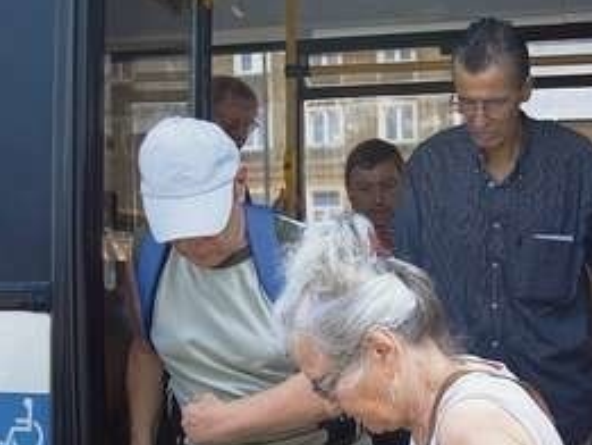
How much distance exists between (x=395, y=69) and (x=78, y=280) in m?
2.76

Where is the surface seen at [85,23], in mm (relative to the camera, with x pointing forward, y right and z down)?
(2339, -390, -367)

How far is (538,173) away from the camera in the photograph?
2.82 metres

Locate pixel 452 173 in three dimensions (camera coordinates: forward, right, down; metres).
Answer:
(2.91, 0.37, -0.11)

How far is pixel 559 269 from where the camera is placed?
9.05 feet

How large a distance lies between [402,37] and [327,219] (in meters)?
2.86

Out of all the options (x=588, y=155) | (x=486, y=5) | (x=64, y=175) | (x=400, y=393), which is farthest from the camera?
(x=486, y=5)

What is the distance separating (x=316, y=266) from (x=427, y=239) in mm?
1090

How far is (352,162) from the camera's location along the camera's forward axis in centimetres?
440

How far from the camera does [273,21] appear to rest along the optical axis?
504 centimetres

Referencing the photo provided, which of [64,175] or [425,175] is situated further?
[425,175]

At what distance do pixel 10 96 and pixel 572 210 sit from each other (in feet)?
4.08

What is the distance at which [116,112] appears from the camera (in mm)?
2709

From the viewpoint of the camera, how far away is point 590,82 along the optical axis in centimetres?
463

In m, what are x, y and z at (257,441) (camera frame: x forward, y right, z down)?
(2.49, -0.08, 0.44)

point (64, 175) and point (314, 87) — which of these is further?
point (314, 87)

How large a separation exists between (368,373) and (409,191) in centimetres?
125

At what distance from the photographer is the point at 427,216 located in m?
2.91

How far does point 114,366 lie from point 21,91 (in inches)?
25.4

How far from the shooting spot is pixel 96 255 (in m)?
2.33

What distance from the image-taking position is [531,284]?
9.06 ft

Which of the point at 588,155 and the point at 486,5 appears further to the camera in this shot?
the point at 486,5

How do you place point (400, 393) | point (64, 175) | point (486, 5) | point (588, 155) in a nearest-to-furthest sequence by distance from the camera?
1. point (400, 393)
2. point (64, 175)
3. point (588, 155)
4. point (486, 5)
